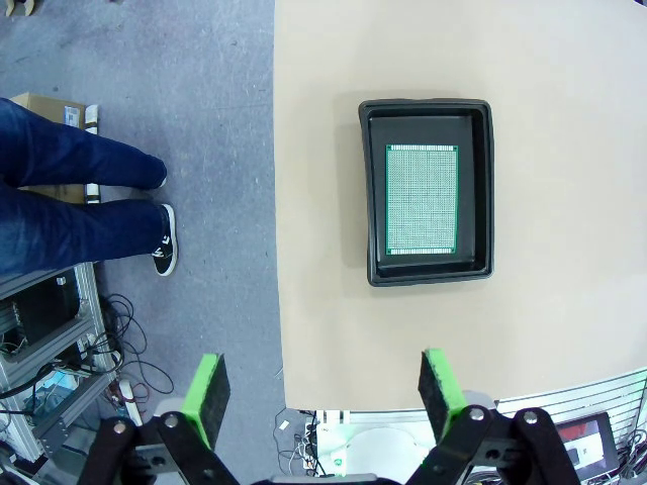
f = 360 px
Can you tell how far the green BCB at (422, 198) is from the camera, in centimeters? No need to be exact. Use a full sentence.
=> The distance from the camera to the green BCB at (422, 198) is 38 cm.
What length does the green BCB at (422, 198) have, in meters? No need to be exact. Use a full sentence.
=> Lengthwise, the green BCB at (422, 198) comes in at around 0.12 m.
